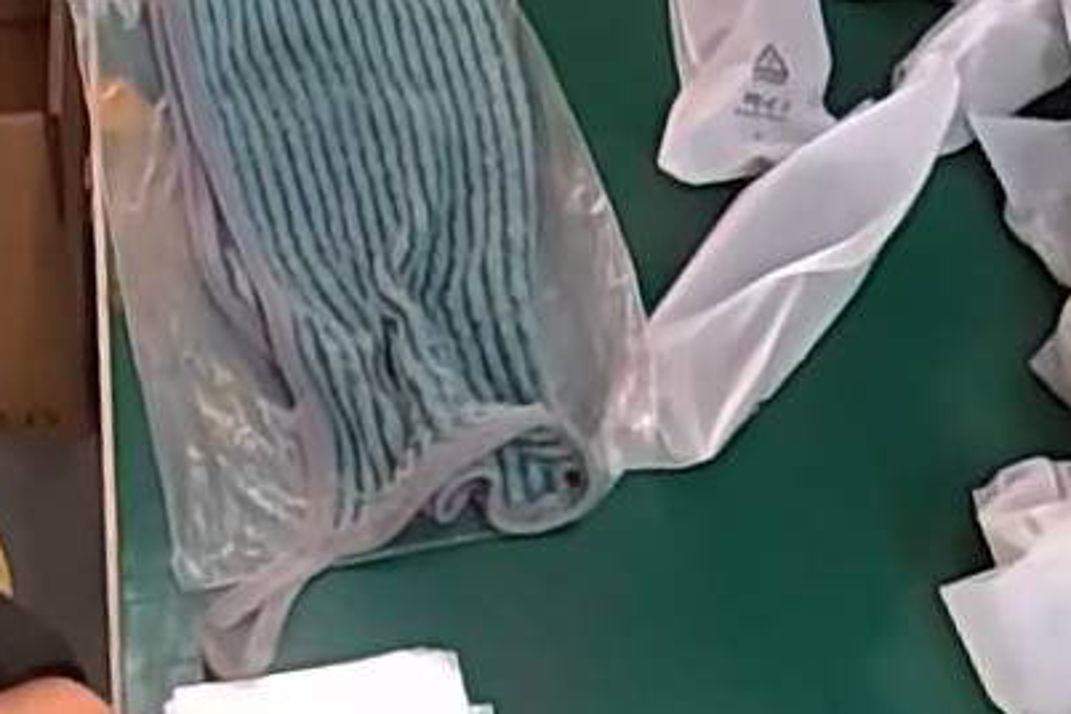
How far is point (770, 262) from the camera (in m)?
0.44
